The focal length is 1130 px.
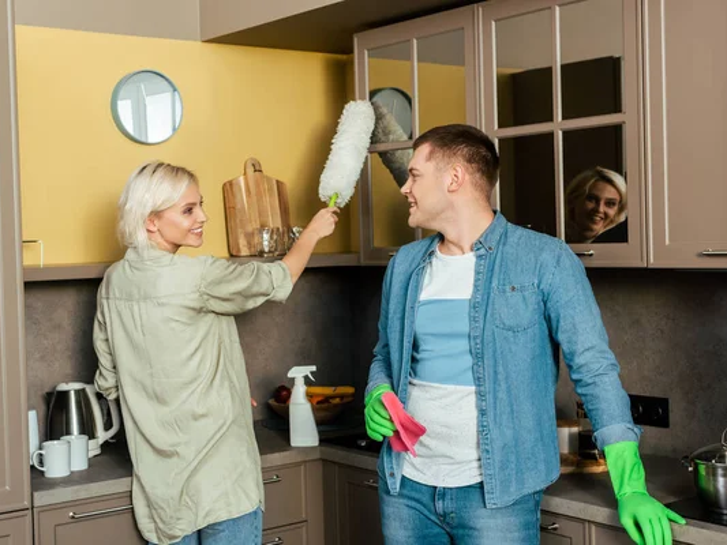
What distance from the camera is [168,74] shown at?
3.74 meters

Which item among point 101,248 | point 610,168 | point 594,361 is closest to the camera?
point 594,361

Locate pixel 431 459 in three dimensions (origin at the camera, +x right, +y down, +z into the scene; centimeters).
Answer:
(16, 43, 257)

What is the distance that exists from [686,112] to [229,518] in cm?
154

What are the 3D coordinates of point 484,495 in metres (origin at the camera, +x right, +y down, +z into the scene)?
(0.27, 0.49, 2.48)

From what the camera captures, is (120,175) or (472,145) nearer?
(472,145)

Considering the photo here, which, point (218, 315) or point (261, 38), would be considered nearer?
point (218, 315)

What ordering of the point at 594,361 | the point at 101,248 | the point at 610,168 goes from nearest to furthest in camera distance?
the point at 594,361 → the point at 610,168 → the point at 101,248

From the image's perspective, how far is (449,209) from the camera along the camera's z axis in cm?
263

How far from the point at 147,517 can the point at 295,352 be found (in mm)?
1176

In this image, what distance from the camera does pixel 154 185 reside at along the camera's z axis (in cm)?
296

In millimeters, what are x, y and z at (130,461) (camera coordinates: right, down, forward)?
(-689, 558, 3328)

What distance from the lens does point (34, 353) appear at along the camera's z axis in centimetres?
351

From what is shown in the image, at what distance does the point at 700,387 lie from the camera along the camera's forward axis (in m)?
3.12

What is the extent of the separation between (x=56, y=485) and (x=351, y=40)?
179 centimetres

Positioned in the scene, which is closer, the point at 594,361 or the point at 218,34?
the point at 594,361

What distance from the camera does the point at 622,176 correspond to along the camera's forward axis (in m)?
2.83

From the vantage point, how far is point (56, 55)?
11.5ft

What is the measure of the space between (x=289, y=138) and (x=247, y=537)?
158cm

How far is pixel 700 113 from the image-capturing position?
8.66 feet

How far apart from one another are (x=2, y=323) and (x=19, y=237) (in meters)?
0.23

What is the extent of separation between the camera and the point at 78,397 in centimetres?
336

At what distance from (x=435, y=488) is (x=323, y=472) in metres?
1.03
